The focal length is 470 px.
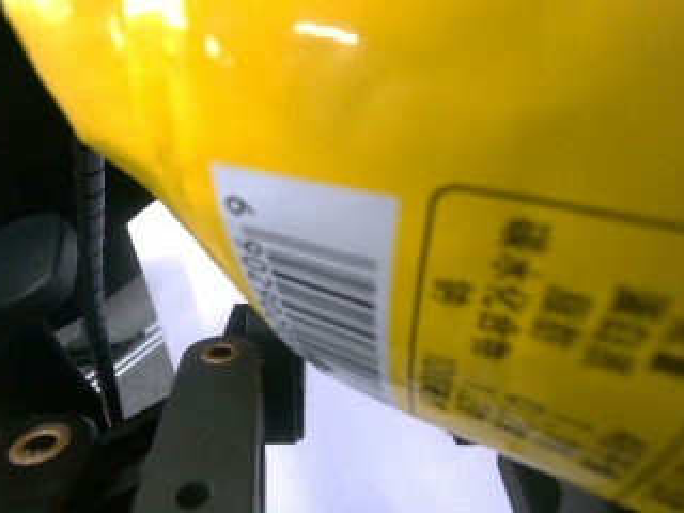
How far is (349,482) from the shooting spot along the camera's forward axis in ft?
0.67

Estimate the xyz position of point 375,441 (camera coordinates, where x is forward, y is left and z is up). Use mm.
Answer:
(209, -15, -83)

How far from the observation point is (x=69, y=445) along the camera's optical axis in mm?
68

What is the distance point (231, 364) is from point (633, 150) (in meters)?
0.07

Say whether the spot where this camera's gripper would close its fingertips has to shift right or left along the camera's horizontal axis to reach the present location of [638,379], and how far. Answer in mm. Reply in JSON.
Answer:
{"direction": "right", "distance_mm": 24}

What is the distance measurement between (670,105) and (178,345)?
296 millimetres

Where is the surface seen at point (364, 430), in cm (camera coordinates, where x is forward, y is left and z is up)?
(21.4, -1.0, -8.0)

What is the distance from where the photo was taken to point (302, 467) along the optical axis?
0.708ft

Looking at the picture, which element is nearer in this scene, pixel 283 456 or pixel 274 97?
pixel 274 97

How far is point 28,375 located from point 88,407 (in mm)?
62

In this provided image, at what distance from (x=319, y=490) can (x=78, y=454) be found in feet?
0.53

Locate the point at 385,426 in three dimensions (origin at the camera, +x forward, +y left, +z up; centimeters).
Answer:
(21.1, -2.0, -7.7)

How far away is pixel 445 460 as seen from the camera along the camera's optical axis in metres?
0.19

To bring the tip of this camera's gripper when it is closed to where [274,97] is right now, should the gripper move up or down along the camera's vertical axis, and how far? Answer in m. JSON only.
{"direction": "up", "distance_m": 0.023}

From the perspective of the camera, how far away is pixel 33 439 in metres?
0.07

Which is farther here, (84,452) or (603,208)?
(84,452)

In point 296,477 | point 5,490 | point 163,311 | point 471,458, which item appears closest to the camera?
point 5,490

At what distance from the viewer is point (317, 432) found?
223 millimetres

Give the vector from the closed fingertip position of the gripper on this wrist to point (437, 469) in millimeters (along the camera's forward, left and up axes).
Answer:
(80, -35, -81)

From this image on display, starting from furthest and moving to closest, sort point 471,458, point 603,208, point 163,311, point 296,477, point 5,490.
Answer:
point 163,311 → point 296,477 → point 471,458 → point 5,490 → point 603,208

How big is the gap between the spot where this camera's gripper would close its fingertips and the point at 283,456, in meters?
0.15

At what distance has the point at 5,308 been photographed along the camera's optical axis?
0.820 feet

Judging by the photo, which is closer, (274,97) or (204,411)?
(274,97)

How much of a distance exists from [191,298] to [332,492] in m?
0.17

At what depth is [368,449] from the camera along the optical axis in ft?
0.68

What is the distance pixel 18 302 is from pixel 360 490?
20.8cm

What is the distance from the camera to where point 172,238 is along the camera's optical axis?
0.36 m
